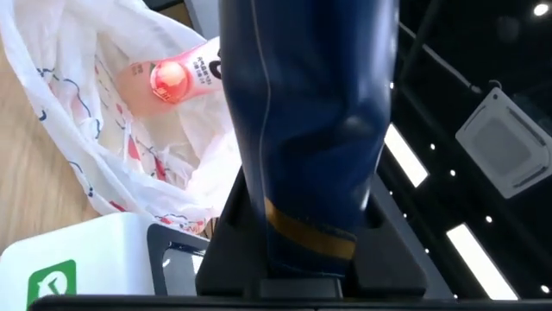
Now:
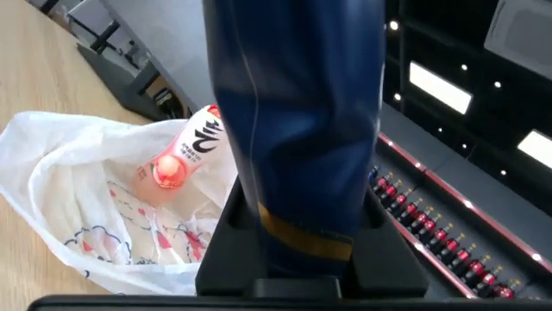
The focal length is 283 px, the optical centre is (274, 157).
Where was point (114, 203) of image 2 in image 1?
[95, 77]
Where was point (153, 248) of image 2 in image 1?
[121, 148]
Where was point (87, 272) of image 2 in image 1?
[44, 114]
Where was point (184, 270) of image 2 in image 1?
[150, 185]
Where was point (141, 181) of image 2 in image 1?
[133, 77]
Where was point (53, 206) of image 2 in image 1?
[30, 18]
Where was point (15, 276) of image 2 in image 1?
out of view
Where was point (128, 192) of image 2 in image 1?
[111, 80]
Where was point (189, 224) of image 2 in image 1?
[160, 153]
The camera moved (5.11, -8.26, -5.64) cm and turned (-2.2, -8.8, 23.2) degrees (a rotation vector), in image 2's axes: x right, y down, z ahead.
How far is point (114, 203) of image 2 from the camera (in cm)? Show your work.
Same point in image 1: (95, 77)
Lens distortion: small
Corrected for the turn = (95, 77) rotated by (2.2, 8.8, -23.2) degrees = (132, 136)
Shift in y = 136 - 203 = -67 px
Pixels from centre = 136 - 157 = -21 px
Depth = (focal length × move down - pixels from centre × move ahead) / shift = (283 × (-8.26) - (-21) × (-5.64)) / (-67) = (-2337.58 - 118.44) / (-67) = -2456.02 / (-67) = 36.7 cm
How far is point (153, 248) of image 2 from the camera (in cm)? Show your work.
Same point in image 1: (121, 148)
Lens distortion: small
Corrected for the turn = (121, 148) rotated by (2.2, 8.8, -23.2) degrees = (178, 187)
Shift in y = 187 - 248 = -61 px
Pixels from centre = 187 - 157 = 30 px
Depth = (focal length × move down - pixels from centre × move ahead) / shift = (283 × (-8.26) - 30 × (-5.64)) / (-61) = (-2337.58 - (-169.2)) / (-61) = -2168.38 / (-61) = 35.5 cm
